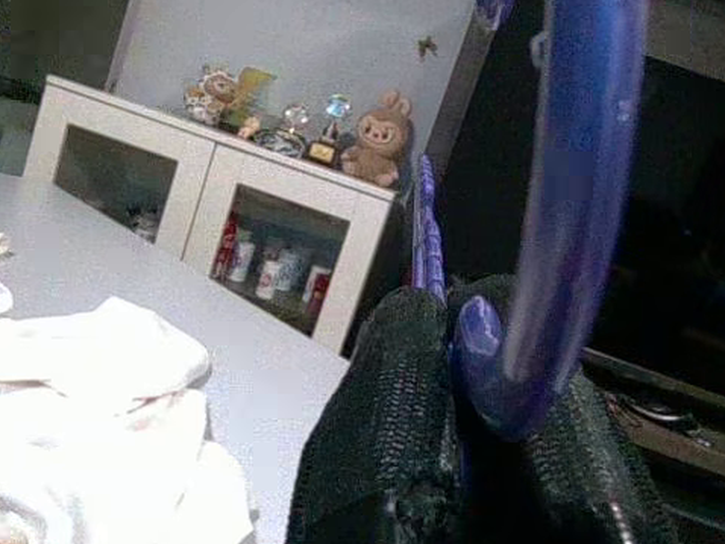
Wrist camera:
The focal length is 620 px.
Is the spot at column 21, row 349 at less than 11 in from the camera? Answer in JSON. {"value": false}
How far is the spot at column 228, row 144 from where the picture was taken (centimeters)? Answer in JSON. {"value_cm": 125.5}
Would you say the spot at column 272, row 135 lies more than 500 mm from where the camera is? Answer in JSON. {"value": true}
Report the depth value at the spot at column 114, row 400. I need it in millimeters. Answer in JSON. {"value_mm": 418}
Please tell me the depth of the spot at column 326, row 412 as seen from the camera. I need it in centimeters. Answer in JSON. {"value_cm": 6.9}
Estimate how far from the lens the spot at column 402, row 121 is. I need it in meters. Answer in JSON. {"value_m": 1.498}
